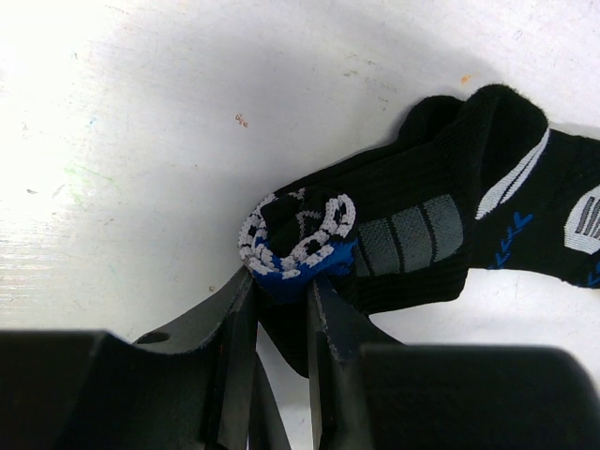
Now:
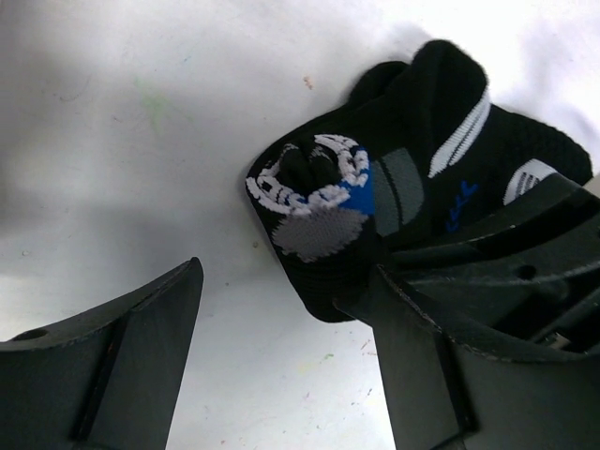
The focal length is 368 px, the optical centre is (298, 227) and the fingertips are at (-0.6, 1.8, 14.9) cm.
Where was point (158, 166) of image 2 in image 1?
[87, 228]
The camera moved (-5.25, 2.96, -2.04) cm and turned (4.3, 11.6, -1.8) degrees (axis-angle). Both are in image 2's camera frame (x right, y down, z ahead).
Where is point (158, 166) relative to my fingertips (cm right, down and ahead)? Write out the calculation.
Match in image 1: (87, 228)
Lens distortion: small
Without the rotation = (87, 228) rotated by (-4.3, -11.6, 1.8) degrees = (-28, 249)
Parallax in x = -28 - 158 = -186 px
Pixels from centre = -28 - 298 = -326 px
Depth = (focal length * move right - pixels from centre * move ahead) / parallax = (368 * (-5.25) - (-326) * (-2.04)) / (-186) = (-1932 - 665.04) / (-186) = -2597.04 / (-186) = 14.0 cm
Right of the camera = (x - centre x) * depth / focal length = (158 - 298) * 14.0 / 368 = -5.3 cm
Down from the camera = (y - centre y) * depth / focal length = (166 - 227) * 14.0 / 368 = -2.3 cm
From the fingertips = (right, down, depth) - fingertips = (-5.3, -2.3, 14.0) - (-0.6, 1.8, 14.9) = (-4.7, -4.1, -0.9) cm
Between the fingers? no
